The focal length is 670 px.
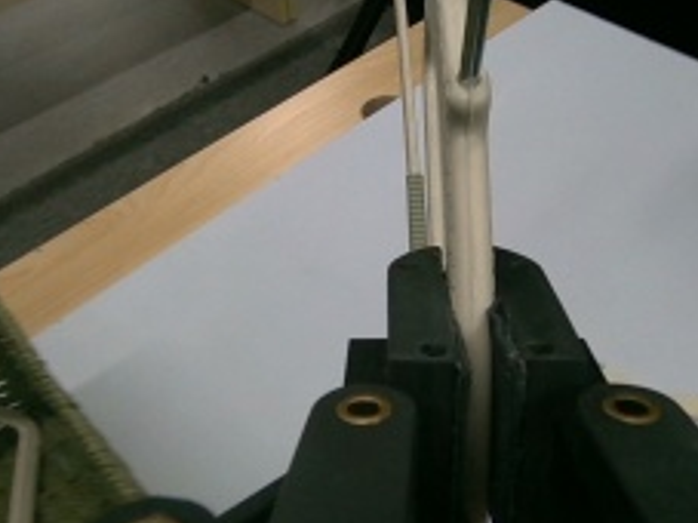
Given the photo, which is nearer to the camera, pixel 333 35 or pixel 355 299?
pixel 355 299

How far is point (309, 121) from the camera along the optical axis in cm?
63.4

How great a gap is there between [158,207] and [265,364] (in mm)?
201

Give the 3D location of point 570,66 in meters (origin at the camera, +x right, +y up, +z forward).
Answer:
(0.217, 0.191, 0.641)

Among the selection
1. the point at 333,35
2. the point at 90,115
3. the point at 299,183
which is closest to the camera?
the point at 299,183

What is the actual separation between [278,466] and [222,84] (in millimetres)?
1451

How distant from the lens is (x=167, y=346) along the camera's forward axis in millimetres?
458

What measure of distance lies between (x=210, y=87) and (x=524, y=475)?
5.614 feet

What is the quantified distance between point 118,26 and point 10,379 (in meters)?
1.690

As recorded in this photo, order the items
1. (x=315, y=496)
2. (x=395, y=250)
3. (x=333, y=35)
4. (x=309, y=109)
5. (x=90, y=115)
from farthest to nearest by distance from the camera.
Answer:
(x=333, y=35) > (x=90, y=115) > (x=309, y=109) > (x=395, y=250) > (x=315, y=496)

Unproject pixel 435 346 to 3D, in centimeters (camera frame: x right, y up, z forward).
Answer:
(1.1, -1.0, 8.3)

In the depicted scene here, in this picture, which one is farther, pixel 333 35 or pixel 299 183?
pixel 333 35

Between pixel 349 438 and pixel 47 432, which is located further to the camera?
pixel 47 432

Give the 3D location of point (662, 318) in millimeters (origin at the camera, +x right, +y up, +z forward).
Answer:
(216, -39, 446)

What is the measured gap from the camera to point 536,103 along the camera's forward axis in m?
0.606

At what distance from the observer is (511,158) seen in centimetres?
55.9

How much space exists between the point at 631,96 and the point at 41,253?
0.531m

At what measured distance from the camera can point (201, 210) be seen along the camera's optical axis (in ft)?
1.858

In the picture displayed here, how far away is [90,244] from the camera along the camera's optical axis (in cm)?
54.7

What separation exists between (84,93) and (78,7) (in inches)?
17.01

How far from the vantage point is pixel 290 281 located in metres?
0.486

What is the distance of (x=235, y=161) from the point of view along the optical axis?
60.4 cm

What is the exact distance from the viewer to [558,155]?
557 millimetres
